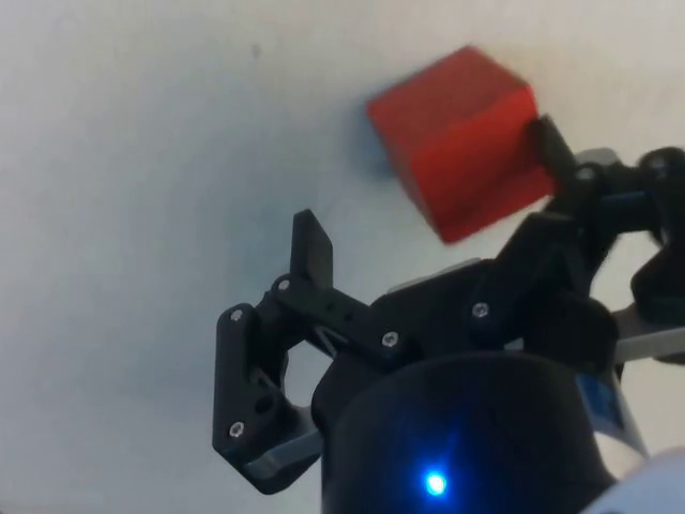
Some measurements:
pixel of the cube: (457, 137)
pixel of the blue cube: not in the image
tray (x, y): no tray in view
